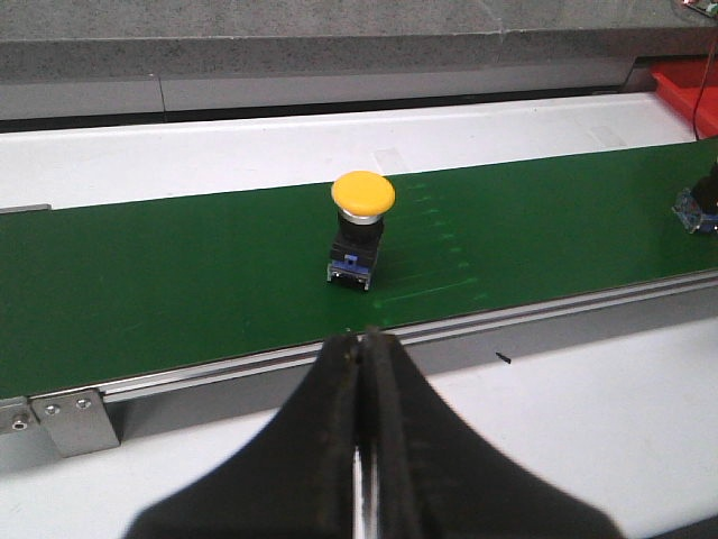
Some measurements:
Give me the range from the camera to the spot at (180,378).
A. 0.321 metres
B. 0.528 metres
A
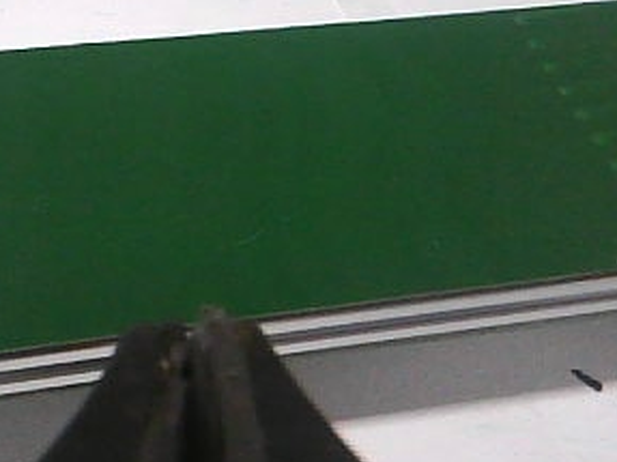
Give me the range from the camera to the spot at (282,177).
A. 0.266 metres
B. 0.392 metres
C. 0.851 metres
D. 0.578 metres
B
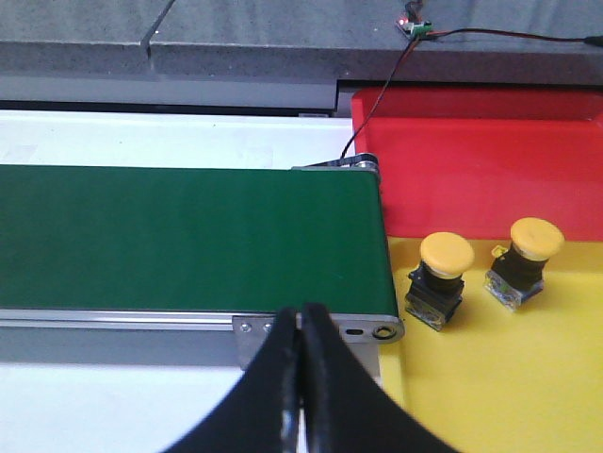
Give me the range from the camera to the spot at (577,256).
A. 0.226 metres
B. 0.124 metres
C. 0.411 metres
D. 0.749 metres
C
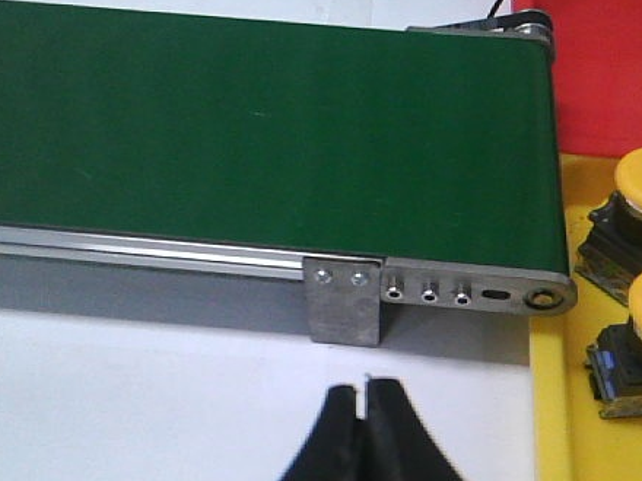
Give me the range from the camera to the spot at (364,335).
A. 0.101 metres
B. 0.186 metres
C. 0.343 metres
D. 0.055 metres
C
